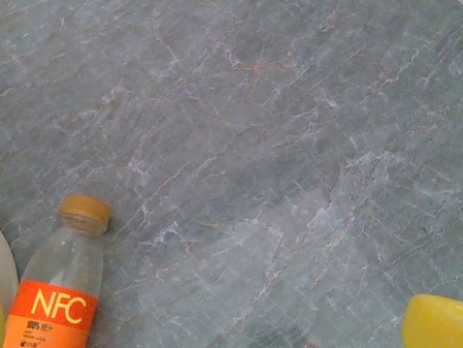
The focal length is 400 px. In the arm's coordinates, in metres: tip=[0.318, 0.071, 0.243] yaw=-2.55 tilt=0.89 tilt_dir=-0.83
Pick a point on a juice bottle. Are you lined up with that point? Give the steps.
Juice bottle: pixel (47, 326)
Spot straight below the gripper: (260, 333)
Gap right in the image ~ -0.138 m
Gap up in the image ~ 0.003 m
Image right, in the arm's axes = (cos(yaw), sin(yaw)) = (cos(-2.55), sin(-2.55)) = (-0.830, -0.558)
Image up, in the arm's axes = (-sin(yaw), cos(yaw)) = (0.558, -0.830)
Move = gap right * image right + gap up * image up = -0.138 * (-0.830, -0.558) + 0.003 * (0.558, -0.830) = (0.116, 0.075) m
New position = tip + move = (0.318, 0.071) + (0.116, 0.075) = (0.434, 0.146) m
Distance to move = sqrt(0.116**2 + 0.075**2) = 0.138 m
Lined up (within 0.02 m)? 0.138 >= 0.02, so no
